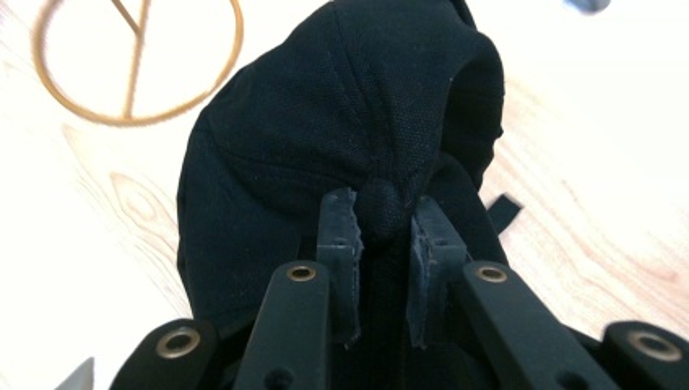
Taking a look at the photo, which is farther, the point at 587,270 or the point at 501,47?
the point at 501,47

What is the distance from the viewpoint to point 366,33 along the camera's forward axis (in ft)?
0.333

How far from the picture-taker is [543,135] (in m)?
0.263

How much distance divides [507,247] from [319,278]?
8.18 inches

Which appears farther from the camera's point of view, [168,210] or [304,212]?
[168,210]

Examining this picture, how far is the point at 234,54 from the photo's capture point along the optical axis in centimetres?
27.3

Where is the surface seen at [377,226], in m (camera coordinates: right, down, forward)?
(0.009, 0.008, 0.092)

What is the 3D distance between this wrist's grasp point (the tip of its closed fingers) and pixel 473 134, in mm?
86

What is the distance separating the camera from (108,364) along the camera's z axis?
21.4 centimetres

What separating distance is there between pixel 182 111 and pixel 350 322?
0.768 ft

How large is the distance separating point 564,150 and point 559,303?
111mm

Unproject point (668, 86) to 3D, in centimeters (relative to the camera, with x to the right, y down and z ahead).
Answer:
(25.6, -8.5, 27.7)

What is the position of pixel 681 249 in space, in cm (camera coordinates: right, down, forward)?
(23.5, 3.8, 24.4)

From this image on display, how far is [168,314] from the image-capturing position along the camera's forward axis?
223 mm

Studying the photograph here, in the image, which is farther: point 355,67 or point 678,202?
point 678,202

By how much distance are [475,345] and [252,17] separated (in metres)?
0.294

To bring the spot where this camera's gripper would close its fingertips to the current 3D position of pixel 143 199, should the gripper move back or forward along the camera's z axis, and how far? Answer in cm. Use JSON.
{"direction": "forward", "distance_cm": 13.0}

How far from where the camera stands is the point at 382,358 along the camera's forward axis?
0.092 m

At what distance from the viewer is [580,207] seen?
0.818ft

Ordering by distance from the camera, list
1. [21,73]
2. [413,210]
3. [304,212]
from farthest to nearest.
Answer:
[21,73] > [304,212] > [413,210]

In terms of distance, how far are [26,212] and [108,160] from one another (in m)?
0.061

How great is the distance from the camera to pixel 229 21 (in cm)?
28.0

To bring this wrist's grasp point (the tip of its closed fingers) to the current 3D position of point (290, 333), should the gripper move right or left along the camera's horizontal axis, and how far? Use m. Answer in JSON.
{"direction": "left", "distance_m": 0.017}

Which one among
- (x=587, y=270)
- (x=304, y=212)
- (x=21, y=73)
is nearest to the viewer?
(x=304, y=212)

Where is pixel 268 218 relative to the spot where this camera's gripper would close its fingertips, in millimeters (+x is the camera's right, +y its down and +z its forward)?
(-35, 2, 9)

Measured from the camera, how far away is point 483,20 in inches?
11.38

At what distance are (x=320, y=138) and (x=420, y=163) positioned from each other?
0.030 meters
